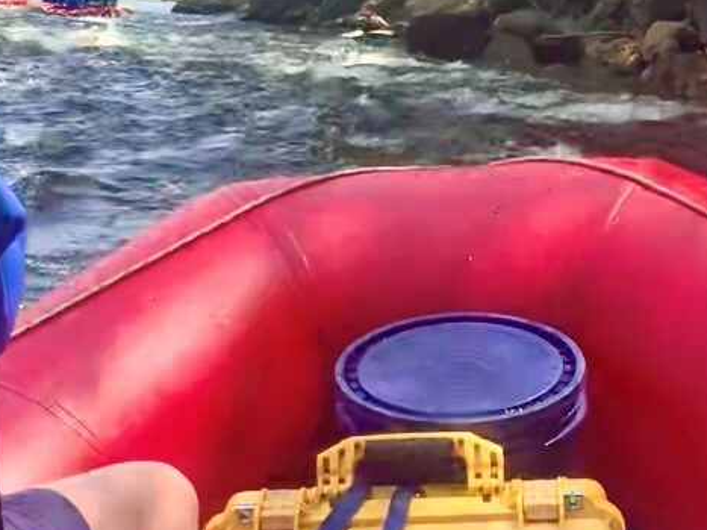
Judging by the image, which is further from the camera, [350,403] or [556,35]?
[556,35]

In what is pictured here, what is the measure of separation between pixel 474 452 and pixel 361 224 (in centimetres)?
74

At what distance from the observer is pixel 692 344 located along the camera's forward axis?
83.5 inches

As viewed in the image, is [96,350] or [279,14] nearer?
[96,350]

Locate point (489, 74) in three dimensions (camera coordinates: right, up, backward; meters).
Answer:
(0.87, 1.21, -10.19)

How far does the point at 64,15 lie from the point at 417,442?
35.3 feet

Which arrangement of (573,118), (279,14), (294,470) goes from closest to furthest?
(294,470) → (573,118) → (279,14)

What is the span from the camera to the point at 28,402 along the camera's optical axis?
1835mm

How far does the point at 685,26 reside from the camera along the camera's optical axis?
9.37 m

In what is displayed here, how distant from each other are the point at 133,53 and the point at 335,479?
9690mm

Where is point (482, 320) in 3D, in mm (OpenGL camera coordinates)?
(177, -75, -2216)

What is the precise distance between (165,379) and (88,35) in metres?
9.74

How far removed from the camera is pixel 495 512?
167cm

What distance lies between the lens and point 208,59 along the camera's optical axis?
11.1 meters

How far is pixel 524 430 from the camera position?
195cm

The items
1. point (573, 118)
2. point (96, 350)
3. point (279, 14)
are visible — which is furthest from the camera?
point (279, 14)

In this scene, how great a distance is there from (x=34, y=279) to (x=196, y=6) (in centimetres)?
848

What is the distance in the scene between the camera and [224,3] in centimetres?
1404

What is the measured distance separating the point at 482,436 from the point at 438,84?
8.19 meters

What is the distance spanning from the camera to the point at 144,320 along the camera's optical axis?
207cm

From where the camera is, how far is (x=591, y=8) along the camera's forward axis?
1062 cm

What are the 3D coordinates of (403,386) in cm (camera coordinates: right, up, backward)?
(6, -15, -206)
